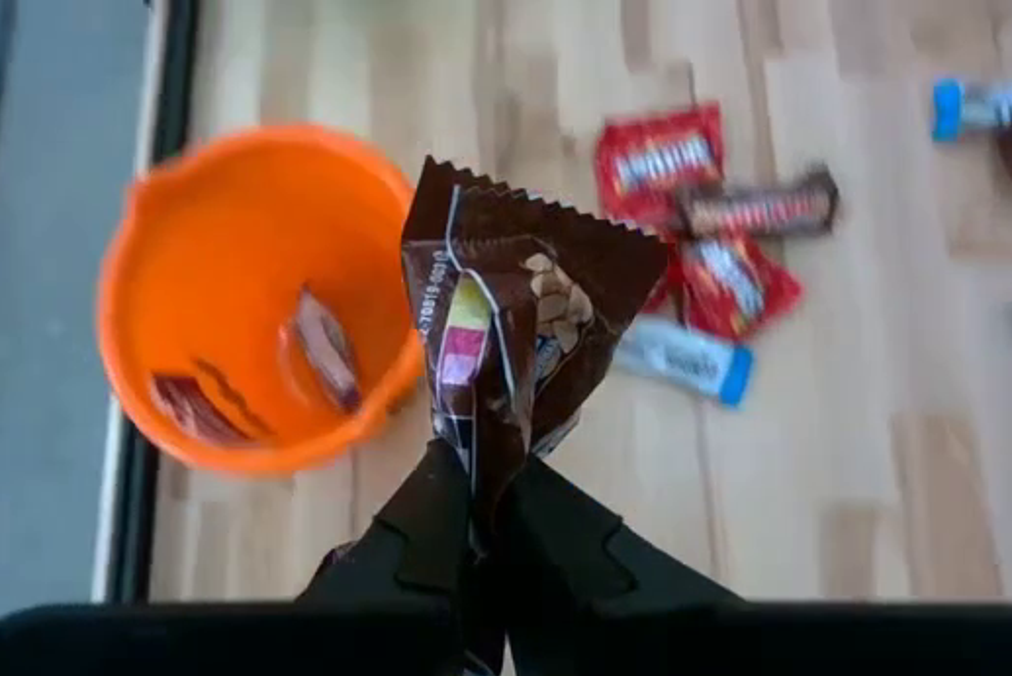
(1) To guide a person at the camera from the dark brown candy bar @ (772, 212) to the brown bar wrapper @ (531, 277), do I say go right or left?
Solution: Left.
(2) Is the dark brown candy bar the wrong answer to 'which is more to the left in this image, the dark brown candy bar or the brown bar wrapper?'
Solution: Yes.
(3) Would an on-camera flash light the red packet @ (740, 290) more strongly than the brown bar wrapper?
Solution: No.
